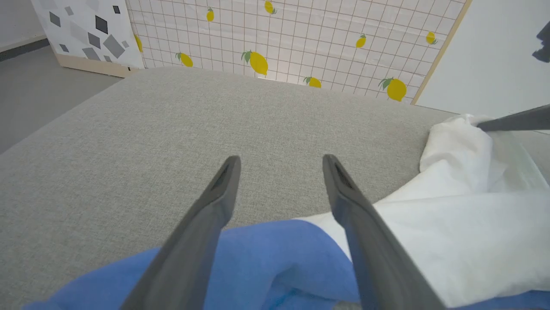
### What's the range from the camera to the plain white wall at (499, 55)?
I'd estimate 32.8 inches.

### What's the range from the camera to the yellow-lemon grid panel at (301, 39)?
I'd estimate 31.9 inches.

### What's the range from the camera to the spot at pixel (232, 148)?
I'd estimate 9.8 inches.

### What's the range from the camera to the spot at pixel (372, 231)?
I'd estimate 2.6 inches.

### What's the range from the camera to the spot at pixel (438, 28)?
I'd estimate 27.6 inches.

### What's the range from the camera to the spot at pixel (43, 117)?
I'd estimate 31.9 inches.

